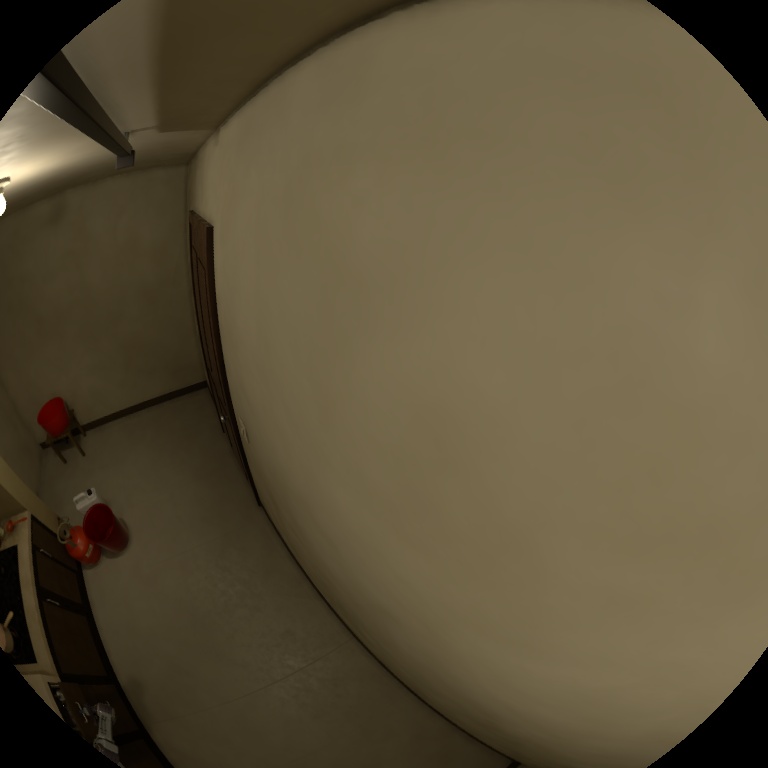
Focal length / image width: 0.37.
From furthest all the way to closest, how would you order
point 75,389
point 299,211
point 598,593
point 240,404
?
1. point 75,389
2. point 240,404
3. point 299,211
4. point 598,593

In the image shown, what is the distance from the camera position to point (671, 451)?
0.325ft

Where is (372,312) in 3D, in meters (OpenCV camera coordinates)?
(-0.011, -0.070, 0.270)

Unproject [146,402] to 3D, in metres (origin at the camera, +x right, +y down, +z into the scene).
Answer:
(-2.742, 0.214, 2.417)

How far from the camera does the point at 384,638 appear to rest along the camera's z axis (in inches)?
29.95

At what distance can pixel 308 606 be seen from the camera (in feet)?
4.974

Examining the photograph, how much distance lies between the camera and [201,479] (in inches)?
81.64

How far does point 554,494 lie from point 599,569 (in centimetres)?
8.9

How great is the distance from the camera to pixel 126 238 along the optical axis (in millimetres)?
1449

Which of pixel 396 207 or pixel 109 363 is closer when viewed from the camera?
pixel 396 207

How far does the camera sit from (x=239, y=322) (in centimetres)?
71.7

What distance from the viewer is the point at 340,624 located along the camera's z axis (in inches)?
57.28

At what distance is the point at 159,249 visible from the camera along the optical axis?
1747 mm

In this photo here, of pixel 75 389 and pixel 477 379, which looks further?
pixel 75 389

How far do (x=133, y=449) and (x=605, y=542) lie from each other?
3381 millimetres

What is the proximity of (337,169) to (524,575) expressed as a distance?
1.526ft

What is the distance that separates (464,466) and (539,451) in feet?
0.252

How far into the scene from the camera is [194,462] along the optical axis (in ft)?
7.145

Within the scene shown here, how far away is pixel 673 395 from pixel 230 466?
9.188ft

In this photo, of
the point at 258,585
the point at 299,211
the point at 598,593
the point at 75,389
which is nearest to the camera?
the point at 598,593

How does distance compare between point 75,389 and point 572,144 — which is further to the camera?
point 75,389

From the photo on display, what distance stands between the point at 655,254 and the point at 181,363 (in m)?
3.444

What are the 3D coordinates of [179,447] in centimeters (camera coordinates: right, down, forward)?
(-205.0, 63.6, 224.1)
